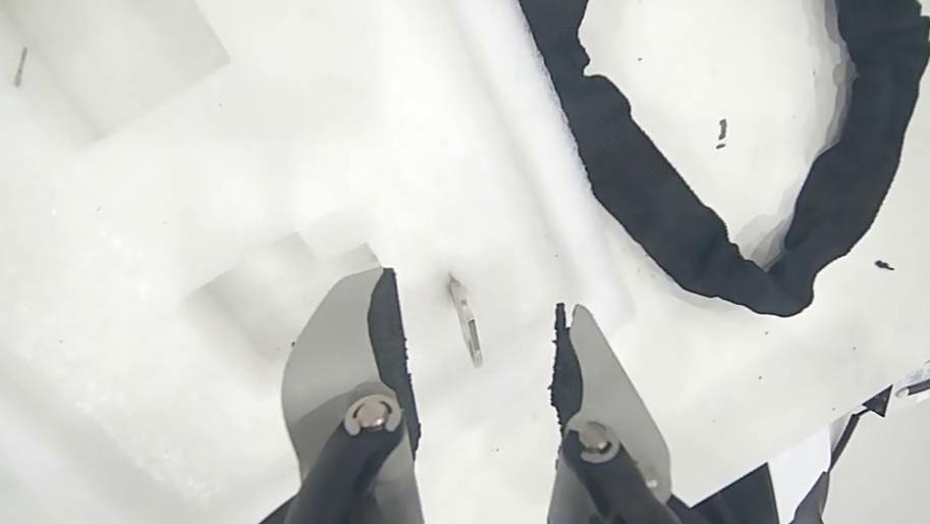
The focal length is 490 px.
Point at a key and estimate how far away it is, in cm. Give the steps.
Location: (469, 324)
Edge pixels: (452, 276), (481, 365)
Apparent size = √((481 − 452)² + (365 − 276)²) = 94 px
Actual size ≈ 4.2 cm
Depth = focal length × actual size ÷ apparent size = 490 × 4.2 ÷ 94 = 21.9 cm
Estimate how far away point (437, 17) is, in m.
0.165
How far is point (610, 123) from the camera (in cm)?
17.9
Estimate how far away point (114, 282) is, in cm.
16.9
